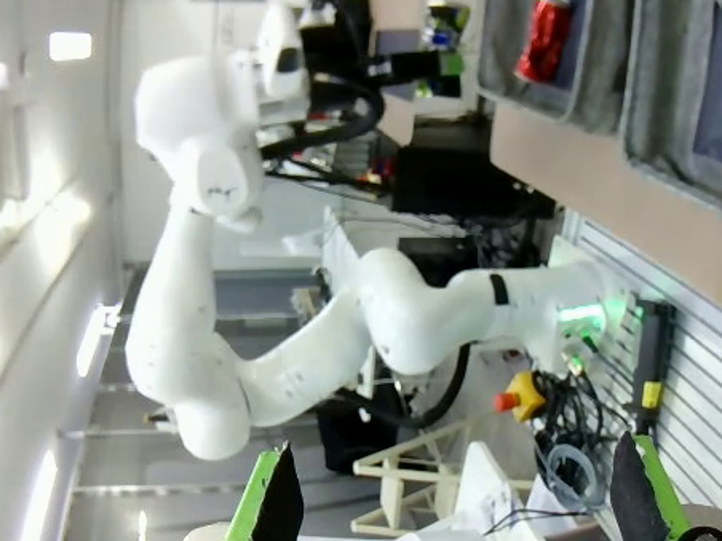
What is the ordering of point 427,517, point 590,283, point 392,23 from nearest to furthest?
point 590,283 < point 392,23 < point 427,517

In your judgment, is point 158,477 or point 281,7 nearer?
point 281,7

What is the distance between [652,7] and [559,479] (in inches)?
31.98

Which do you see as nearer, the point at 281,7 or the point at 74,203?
the point at 281,7

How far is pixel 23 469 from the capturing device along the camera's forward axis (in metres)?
2.74

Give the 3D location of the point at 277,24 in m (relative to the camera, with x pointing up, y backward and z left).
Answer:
(0.234, -0.525, 0.082)

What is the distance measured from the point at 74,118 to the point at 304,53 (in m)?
4.26

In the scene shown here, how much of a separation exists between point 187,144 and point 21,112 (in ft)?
9.77

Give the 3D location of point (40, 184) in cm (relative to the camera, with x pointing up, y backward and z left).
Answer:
(56.7, -335.4, 204.5)

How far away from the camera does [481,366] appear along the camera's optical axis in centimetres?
309.7

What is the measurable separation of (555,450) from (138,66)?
573.0 cm

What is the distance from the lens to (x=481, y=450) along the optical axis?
1148 millimetres

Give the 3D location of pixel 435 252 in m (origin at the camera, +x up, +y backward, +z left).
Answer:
(0.091, -2.983, -0.376)

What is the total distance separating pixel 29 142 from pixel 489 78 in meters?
3.21

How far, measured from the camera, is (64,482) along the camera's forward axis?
10.477 feet

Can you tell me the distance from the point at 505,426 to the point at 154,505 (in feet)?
6.92

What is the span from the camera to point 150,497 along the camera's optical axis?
3.26 m

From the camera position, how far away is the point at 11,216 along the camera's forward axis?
2857mm

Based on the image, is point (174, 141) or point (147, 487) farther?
point (147, 487)

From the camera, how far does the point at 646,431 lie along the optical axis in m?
0.79

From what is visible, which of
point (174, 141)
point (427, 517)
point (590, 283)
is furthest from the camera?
point (427, 517)

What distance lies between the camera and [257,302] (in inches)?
214.06

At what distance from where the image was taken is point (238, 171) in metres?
0.60
